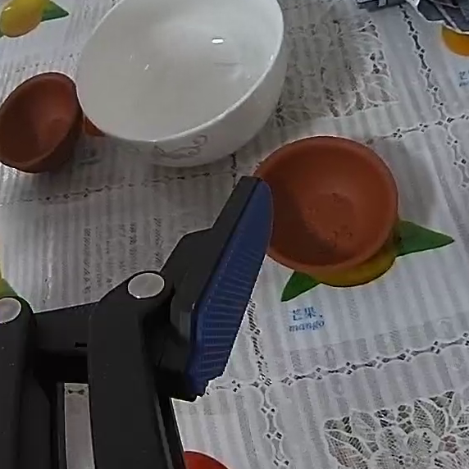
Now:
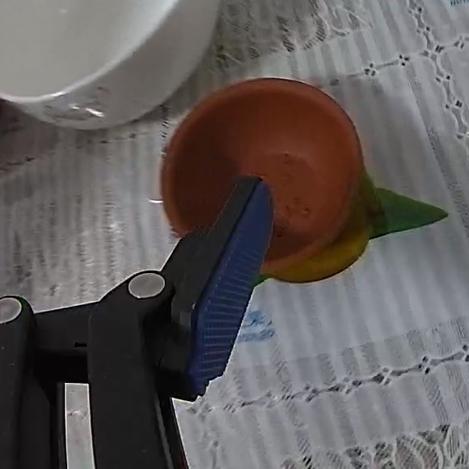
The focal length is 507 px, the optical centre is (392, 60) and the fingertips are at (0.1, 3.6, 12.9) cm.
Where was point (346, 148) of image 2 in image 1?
[384, 190]
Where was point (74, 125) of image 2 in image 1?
[163, 163]
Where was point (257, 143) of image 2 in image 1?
[313, 185]
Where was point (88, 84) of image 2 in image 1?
[194, 132]
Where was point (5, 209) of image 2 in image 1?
[84, 227]
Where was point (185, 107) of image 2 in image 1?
[251, 155]
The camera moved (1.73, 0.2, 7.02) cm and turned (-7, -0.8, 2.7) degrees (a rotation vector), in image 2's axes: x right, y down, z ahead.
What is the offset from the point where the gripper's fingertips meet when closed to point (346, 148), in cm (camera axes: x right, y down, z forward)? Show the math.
In image 1: (384, 190)
Lens distortion: small
With the camera's turn undone = (384, 190) rotated by (7, 0.8, -2.7) degrees = (396, 126)
Shift in x = 396 − 346 = 50 px
Pixels from centre = 396 − 392 = 4 px
Depth = (focal length × move right − pixels from centre × move ahead) ÷ shift = (507 × 1.73 − 4 × 7.02) ÷ 50 = (877.11 − 28.08) ÷ 50 = 849.03 ÷ 50 = 17.0 cm
Right of the camera = (x − centre x) × depth ÷ focal length = (346 − 392) × 17.0 ÷ 507 = -1.5 cm
Down from the camera = (y − centre y) × depth ÷ focal length = (148 − 60) × 17.0 ÷ 507 = 3.0 cm
From the fingertips = (right, down, depth) − fingertips = (-1.5, 3.0, 17.0) − (0.1, 3.6, 12.9) = (-1.6, -0.6, 4.1) cm
Between the fingers? no
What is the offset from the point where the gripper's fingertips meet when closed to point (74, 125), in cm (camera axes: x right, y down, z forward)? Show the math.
In image 1: (163, 163)
Lens distortion: too large to triangulate
Depth by eye ≈ 16.9 cm
Right of the camera ≈ -12.5 cm
Down from the camera ≈ 2.6 cm
From the fingertips = (right, down, depth) − fingertips = (-12.5, 2.6, 16.9) − (0.1, 3.6, 12.9) = (-12.6, -1.0, 4.0) cm
Between the fingers? no
